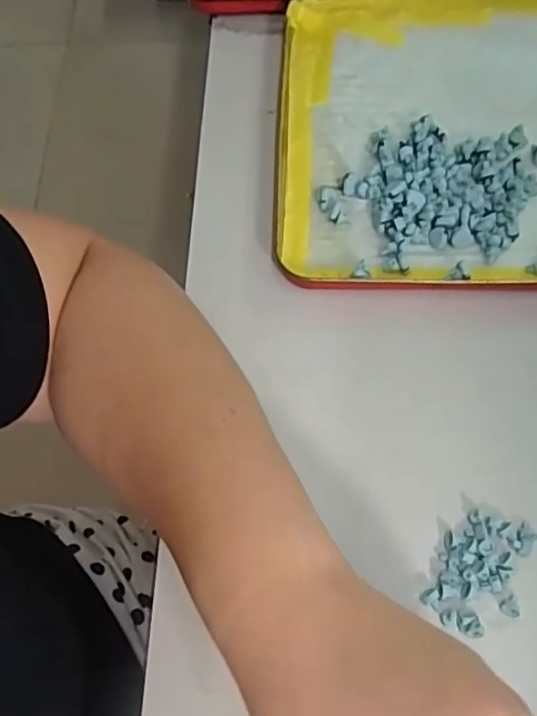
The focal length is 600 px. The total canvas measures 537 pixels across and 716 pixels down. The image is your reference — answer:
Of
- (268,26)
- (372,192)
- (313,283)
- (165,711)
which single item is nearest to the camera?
(165,711)

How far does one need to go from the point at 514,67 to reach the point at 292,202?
0.605ft

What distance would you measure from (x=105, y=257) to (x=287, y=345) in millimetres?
103

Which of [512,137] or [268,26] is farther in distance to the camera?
[268,26]

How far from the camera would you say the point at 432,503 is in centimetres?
28.3

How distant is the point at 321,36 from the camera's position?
46.3 centimetres

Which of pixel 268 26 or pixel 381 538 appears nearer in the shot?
pixel 381 538

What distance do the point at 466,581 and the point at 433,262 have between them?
0.598ft

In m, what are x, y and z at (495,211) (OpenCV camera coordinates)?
(0.132, -0.081, 0.364)

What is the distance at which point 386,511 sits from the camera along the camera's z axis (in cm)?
28.3

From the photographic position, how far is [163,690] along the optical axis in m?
0.250

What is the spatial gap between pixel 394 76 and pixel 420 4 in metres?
0.070

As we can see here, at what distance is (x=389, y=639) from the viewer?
0.175m

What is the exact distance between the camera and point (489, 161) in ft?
1.257

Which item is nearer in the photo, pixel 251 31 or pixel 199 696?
pixel 199 696

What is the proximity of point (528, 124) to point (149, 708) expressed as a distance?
397 mm

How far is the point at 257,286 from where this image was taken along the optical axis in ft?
1.211

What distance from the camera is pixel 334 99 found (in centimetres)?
42.4

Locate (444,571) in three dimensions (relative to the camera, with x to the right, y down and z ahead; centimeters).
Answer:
(8.2, 10.0, 26.3)

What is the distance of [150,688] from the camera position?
25.1 centimetres

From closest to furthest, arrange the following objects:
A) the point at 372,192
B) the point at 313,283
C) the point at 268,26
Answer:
the point at 313,283 < the point at 372,192 < the point at 268,26

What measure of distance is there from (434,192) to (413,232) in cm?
3.1

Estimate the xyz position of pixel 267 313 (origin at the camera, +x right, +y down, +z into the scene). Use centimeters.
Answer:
(0.0, -2.2, 35.6)
